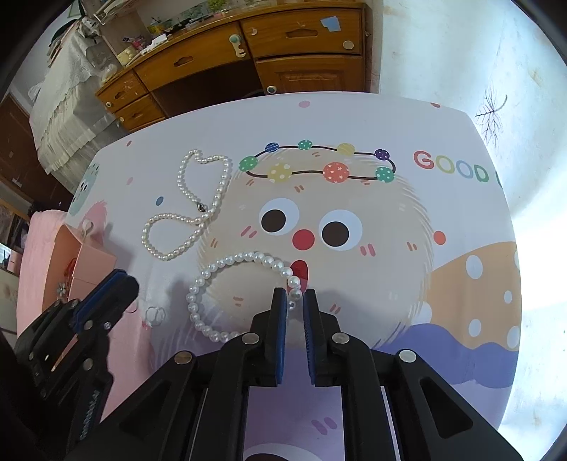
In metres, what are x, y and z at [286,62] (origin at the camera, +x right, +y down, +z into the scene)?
(-0.022, -0.558, 0.497)

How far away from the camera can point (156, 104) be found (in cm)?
67.4

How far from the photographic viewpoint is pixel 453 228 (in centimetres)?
13.1

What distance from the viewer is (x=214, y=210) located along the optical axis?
0.551ft

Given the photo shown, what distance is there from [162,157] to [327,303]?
9.53 inches

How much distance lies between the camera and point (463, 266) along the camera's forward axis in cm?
12.0

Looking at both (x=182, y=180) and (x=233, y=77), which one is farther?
(x=233, y=77)

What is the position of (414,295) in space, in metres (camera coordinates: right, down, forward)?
(0.078, 0.033, 0.123)

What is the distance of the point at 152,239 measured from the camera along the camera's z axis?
0.175m

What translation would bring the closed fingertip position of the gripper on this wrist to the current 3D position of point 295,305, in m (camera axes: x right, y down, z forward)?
(0.000, 0.002, 0.005)

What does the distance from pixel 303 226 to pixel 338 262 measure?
0.035 m

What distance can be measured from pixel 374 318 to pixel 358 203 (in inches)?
3.16

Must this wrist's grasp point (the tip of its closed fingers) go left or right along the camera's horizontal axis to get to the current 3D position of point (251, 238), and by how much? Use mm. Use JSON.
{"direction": "left", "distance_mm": 32}

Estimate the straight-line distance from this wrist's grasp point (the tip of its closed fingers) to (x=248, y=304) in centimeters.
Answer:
3.3

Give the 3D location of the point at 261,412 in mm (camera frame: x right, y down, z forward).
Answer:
(-21, 112, 113)

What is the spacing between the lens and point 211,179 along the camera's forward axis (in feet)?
0.601

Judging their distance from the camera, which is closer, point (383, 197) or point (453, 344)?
point (453, 344)

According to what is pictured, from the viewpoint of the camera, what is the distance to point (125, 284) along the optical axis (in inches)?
4.34

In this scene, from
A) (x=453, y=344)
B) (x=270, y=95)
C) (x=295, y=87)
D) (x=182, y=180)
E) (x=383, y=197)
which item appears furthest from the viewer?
(x=295, y=87)

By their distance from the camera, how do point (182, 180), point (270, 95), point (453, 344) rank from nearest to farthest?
point (453, 344), point (182, 180), point (270, 95)

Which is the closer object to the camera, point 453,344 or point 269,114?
point 453,344

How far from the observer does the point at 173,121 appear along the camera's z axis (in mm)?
242

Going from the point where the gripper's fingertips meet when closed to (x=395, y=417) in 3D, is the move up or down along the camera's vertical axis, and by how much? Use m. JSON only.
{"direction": "down", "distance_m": 0.021}

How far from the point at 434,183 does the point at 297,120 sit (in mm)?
140

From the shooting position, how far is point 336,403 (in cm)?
10.8

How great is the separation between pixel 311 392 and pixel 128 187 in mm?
295

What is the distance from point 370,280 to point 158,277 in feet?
0.548
